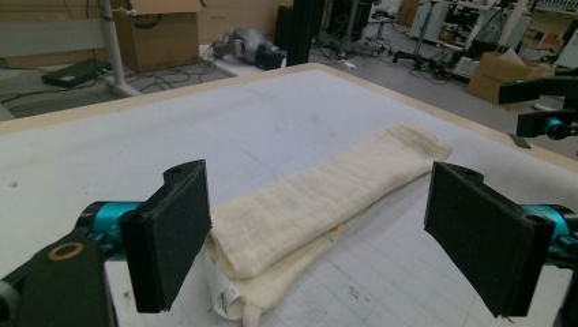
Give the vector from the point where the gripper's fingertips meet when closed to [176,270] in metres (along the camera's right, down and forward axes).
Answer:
(-0.038, 0.020, -0.038)

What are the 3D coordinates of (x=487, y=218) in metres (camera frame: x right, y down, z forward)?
(0.049, 0.014, 0.073)

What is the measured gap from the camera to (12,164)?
0.267m

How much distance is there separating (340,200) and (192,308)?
13.5 centimetres

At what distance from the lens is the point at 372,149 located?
13.16 inches

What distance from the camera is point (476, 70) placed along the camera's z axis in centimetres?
269.7

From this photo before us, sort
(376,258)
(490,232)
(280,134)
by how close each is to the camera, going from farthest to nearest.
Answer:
(280,134) > (376,258) > (490,232)

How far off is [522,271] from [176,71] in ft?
8.212

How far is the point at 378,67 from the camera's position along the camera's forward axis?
3.167 metres

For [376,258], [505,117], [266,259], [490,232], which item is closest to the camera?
[490,232]

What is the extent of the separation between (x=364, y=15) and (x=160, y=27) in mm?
2353

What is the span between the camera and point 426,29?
3463 millimetres

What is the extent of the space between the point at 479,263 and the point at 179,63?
2.600 m

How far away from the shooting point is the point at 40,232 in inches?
8.38

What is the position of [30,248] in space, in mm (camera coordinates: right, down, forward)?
(-177, 58, 201)

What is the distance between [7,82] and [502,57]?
3.672 meters

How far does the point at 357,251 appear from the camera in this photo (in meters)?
0.236

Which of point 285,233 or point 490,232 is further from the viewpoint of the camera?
point 285,233

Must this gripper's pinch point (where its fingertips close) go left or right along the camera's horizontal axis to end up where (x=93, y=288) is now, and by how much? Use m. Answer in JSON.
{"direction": "left", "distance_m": 0.043}

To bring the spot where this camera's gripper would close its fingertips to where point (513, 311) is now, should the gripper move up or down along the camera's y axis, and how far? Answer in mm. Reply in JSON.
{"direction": "down", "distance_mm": 26}

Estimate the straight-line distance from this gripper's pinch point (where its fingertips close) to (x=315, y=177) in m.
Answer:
0.162

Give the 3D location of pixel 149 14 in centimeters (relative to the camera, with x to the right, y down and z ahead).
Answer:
(-94.8, -101.2, 198.8)

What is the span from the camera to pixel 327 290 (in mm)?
204

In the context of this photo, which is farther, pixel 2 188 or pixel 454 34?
pixel 454 34

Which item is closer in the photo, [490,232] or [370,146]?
[490,232]

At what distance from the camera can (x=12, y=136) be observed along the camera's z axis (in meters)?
0.300

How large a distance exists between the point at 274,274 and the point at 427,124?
14.46 inches
